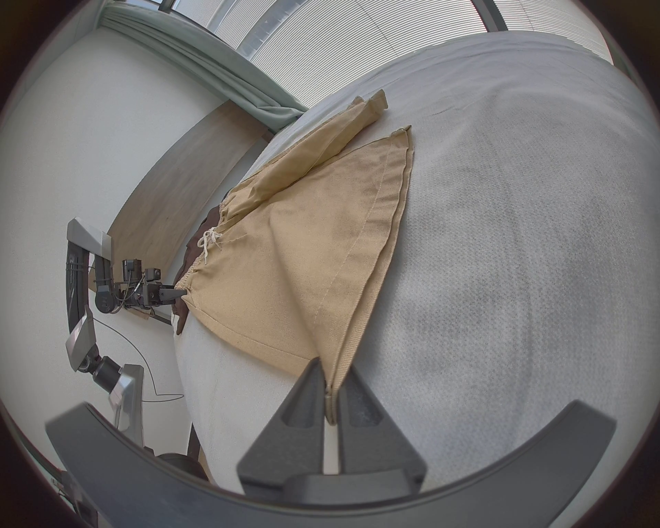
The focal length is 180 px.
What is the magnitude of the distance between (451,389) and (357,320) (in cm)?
5.4

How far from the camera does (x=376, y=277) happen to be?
0.096 meters

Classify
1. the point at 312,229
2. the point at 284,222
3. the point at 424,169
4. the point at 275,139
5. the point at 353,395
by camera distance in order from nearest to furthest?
the point at 353,395
the point at 424,169
the point at 312,229
the point at 284,222
the point at 275,139

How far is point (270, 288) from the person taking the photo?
0.528 ft

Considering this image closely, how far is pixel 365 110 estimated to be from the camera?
175 millimetres

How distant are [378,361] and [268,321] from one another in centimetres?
9.7

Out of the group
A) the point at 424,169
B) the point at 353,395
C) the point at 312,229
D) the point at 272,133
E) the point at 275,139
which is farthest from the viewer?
the point at 272,133

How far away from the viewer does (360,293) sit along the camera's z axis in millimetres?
95

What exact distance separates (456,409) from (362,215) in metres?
0.125

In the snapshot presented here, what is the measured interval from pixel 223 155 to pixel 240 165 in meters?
0.127

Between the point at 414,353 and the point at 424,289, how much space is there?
3.2cm

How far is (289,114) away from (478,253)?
1.363 m

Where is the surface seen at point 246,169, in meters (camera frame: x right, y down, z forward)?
(-0.551, -0.632, 1.045)

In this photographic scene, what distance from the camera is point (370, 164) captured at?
15.2 centimetres

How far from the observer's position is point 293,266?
5.36 inches

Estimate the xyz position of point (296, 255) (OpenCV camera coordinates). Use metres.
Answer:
(-0.026, -0.007, 0.142)

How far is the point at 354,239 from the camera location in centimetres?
12.0

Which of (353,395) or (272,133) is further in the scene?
(272,133)

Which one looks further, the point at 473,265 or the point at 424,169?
the point at 424,169

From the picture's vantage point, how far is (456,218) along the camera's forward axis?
87 mm

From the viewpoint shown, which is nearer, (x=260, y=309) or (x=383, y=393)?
(x=383, y=393)

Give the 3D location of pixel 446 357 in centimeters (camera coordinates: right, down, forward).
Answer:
(5.1, 4.0, 6.3)

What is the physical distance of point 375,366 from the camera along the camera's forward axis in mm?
81
